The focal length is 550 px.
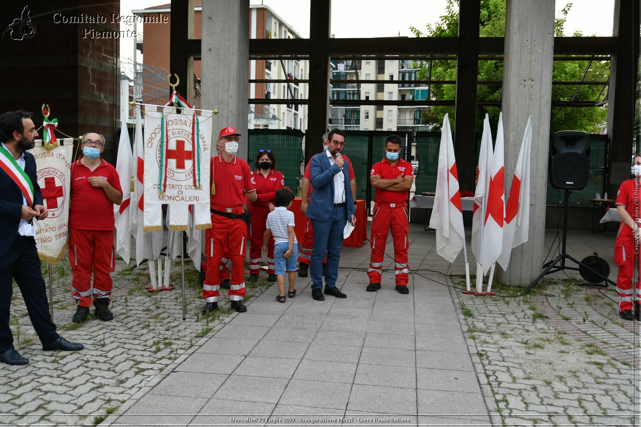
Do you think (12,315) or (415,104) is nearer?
(12,315)

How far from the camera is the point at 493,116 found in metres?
26.6

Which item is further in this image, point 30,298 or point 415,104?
point 415,104

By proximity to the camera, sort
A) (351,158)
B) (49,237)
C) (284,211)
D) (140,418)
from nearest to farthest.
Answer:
(140,418) < (49,237) < (284,211) < (351,158)

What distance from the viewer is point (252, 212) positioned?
7980 millimetres

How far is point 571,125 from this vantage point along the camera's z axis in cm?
2730

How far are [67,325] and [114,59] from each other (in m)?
11.0

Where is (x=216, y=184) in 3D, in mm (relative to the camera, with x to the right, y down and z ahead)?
(-1173, -330, 6195)

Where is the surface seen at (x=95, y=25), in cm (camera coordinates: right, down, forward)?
(-576, -482, 1405)

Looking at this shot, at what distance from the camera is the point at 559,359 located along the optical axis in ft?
15.8

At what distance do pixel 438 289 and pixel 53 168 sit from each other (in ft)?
16.6

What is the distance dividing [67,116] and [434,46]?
1031 cm

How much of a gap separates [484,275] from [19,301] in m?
5.92

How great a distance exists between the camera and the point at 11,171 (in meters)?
4.45

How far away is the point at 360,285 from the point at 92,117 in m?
9.72

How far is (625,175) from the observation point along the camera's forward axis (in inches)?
632

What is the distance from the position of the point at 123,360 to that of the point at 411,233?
1083 cm

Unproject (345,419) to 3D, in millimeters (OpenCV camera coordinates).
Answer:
(159, 1326, 3537)

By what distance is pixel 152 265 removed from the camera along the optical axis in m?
7.14

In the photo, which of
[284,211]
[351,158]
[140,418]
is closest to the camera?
[140,418]

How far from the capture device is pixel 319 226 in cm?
687

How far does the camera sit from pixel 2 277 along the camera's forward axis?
14.5ft

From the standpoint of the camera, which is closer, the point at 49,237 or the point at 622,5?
the point at 49,237
